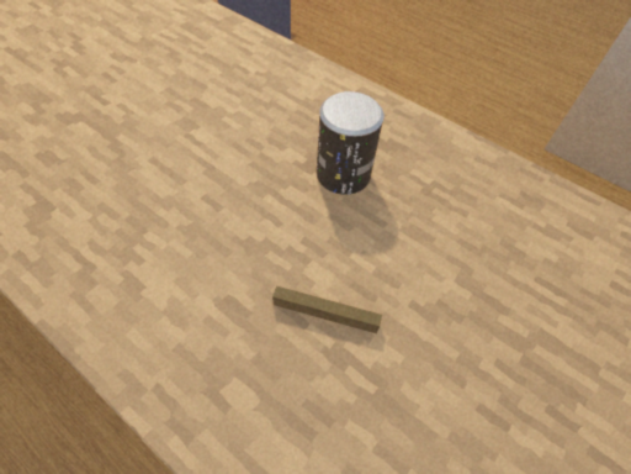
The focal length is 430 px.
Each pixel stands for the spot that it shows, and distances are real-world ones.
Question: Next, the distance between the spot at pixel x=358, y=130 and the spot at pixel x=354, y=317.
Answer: Around 0.203 m.

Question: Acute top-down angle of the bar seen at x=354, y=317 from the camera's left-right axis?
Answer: Around 16°.

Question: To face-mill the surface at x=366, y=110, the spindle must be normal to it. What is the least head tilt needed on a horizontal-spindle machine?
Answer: Around 90°.

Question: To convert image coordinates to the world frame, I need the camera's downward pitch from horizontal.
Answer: Around 56°.

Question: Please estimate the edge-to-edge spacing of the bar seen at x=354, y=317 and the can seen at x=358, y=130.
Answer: Around 0.157 m.

